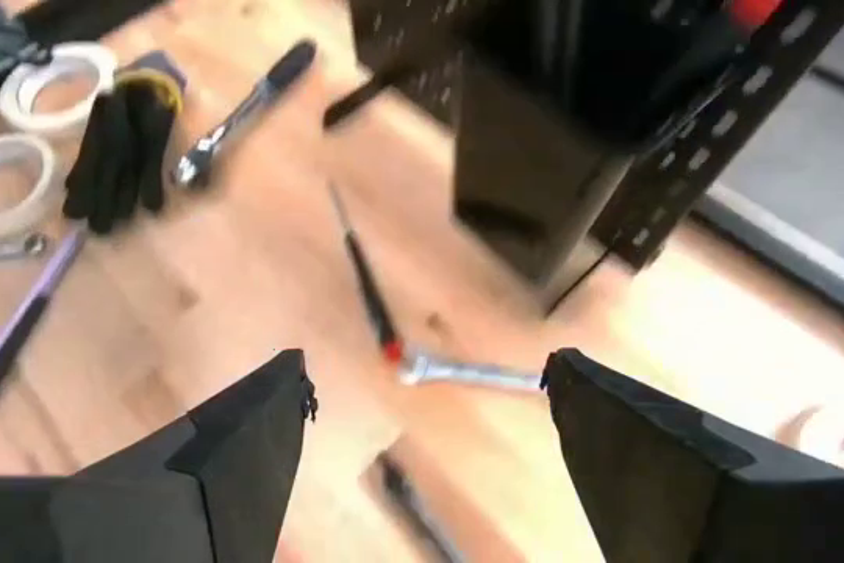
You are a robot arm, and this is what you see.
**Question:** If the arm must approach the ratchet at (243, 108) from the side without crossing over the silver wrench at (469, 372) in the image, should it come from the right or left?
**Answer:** Left.

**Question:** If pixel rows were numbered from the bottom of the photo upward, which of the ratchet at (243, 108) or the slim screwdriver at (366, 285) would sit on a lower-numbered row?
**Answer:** The slim screwdriver.

